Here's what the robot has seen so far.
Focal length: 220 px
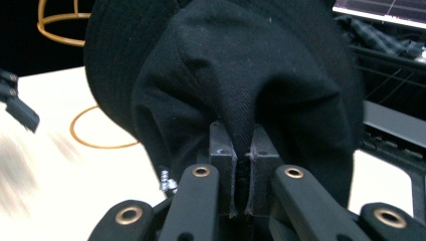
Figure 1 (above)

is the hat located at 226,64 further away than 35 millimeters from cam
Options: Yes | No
Yes
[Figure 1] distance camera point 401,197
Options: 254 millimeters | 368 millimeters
368 millimeters
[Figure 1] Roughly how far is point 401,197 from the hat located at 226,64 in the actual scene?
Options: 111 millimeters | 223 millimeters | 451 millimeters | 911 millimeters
451 millimeters
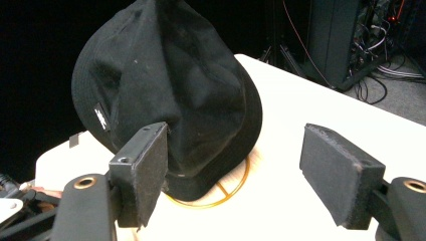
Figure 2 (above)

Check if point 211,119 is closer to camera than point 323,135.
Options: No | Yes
No
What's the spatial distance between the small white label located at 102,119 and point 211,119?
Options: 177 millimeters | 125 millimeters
125 millimeters
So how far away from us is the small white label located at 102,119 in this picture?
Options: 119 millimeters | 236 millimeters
236 millimeters
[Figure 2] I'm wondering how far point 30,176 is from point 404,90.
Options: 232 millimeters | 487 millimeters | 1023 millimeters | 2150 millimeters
2150 millimeters
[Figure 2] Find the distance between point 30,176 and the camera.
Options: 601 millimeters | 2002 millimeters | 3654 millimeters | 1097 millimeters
1097 millimeters
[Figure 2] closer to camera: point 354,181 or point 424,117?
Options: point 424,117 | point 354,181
point 354,181
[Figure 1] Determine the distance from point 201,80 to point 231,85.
12 millimeters
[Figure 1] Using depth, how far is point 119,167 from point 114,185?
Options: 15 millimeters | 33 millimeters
33 millimeters
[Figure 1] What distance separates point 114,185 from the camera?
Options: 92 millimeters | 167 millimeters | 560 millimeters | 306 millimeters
306 millimeters
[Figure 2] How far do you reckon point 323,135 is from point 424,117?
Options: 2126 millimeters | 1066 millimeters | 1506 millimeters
1506 millimeters
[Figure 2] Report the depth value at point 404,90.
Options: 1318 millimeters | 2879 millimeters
1318 millimeters
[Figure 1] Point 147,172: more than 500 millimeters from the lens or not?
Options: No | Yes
No
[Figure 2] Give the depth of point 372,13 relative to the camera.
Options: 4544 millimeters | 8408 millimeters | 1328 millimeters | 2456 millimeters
1328 millimeters
